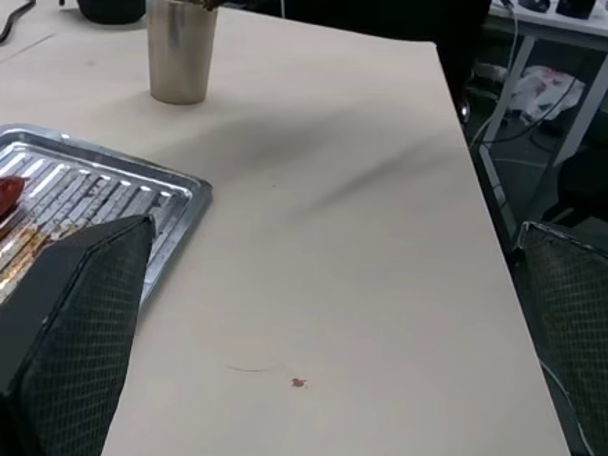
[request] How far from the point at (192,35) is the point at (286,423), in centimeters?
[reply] 31.2 cm
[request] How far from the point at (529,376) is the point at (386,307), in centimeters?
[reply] 7.5 cm
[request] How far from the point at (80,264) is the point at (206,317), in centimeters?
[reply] 18.7 cm
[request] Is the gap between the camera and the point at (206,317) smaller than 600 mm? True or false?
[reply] true
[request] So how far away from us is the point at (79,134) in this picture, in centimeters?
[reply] 37.5 cm
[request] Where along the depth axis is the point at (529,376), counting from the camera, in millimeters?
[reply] 261 mm
